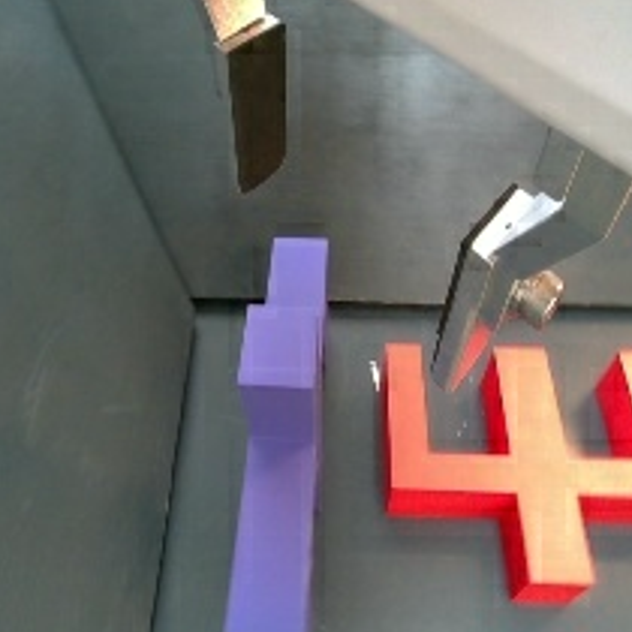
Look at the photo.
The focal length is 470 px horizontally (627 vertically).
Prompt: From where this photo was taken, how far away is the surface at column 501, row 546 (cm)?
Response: 25.1

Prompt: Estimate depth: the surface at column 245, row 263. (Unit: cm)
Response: 31.9

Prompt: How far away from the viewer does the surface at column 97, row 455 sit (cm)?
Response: 23.4

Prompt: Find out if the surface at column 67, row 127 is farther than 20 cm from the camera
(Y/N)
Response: Y

